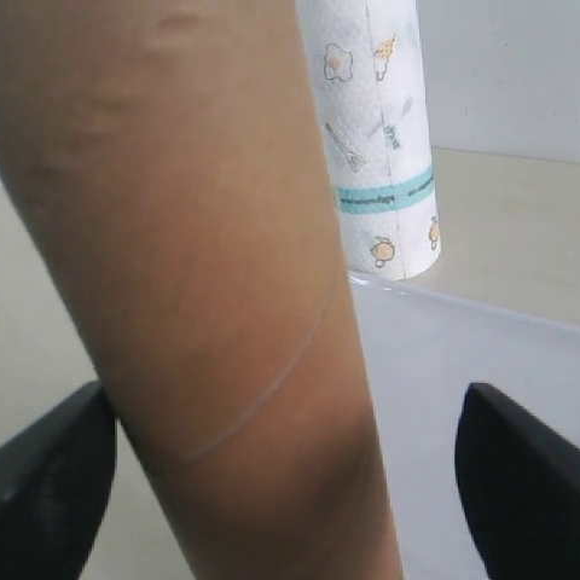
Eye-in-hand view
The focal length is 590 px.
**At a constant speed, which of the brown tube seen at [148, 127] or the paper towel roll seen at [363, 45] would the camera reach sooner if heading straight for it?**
The brown tube.

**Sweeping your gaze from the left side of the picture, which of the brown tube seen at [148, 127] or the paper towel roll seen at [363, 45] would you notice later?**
The paper towel roll.

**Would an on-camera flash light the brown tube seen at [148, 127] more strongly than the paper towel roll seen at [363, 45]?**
Yes.

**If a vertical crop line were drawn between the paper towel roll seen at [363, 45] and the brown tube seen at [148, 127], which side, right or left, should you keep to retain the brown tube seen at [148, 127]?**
Left.

